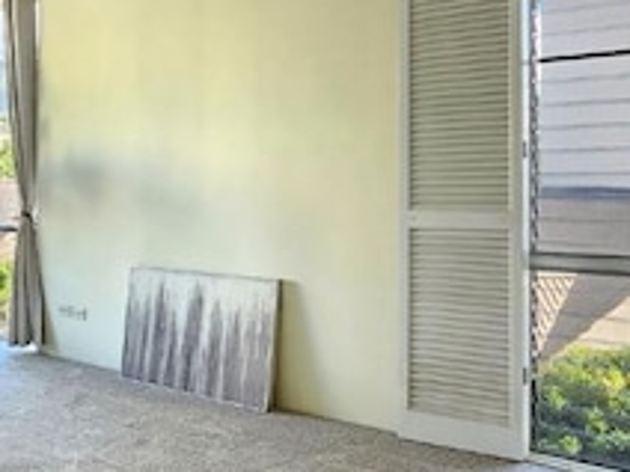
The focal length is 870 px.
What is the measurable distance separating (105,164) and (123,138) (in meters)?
0.23

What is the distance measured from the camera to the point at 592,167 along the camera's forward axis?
13.0 feet

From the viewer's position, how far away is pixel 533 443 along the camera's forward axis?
4023mm

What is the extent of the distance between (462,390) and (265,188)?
1439 millimetres

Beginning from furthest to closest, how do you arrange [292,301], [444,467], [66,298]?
[66,298] → [292,301] → [444,467]

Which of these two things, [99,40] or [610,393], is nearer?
[610,393]

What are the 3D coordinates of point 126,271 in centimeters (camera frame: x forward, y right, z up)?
(538, -120, -23)

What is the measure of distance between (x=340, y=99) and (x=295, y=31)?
46 cm

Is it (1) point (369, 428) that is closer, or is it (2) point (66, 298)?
(1) point (369, 428)

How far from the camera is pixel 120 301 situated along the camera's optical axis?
213 inches

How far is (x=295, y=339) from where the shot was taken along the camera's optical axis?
4625 millimetres

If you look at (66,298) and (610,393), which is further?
(66,298)

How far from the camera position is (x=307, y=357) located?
458 centimetres

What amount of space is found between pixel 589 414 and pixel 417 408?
2.27 ft

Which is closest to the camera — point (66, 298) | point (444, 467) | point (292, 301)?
point (444, 467)

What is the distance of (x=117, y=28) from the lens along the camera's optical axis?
210 inches

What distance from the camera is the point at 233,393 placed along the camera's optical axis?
4.70 metres

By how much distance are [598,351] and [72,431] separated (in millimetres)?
2315

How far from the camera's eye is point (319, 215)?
454 cm

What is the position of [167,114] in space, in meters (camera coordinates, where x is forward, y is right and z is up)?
(5.12, -0.89, 0.73)

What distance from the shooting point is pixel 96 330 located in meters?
5.54

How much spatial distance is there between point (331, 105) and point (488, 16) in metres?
0.87

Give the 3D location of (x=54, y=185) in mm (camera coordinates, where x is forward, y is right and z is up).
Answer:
(5724, -1785, 346)
